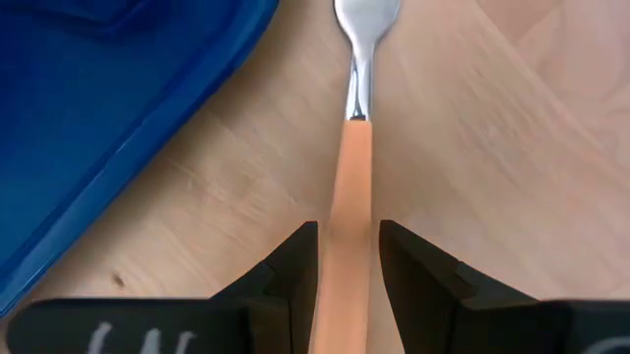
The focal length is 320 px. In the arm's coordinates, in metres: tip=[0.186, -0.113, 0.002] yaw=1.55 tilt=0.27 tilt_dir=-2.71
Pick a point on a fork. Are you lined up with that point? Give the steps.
Fork: at (351, 197)
Where the gripper would land: (347, 231)
Gap right in the image ≈ 0.002 m
Gap up in the image ≈ 0.012 m
Image right, in the arm's axes = (cos(yaw), sin(yaw)) = (cos(1.55), sin(1.55)) = (0.021, 1.000)
Image up, in the arm's axes = (-sin(yaw), cos(yaw)) = (-1.000, 0.021)
Move = gap right × image right + gap up × image up = 0.002 × (0.021, 1.000) + 0.012 × (-1.000, 0.021) = (-0.012, 0.002) m
New position = tip + move = (0.186, -0.113) + (-0.012, 0.002) = (0.174, -0.111) m
Length of the move = √((-0.012)² + 0.002²) = 0.012 m
Lined up (within 0.02 m)? 0.012 < 0.02, so yes
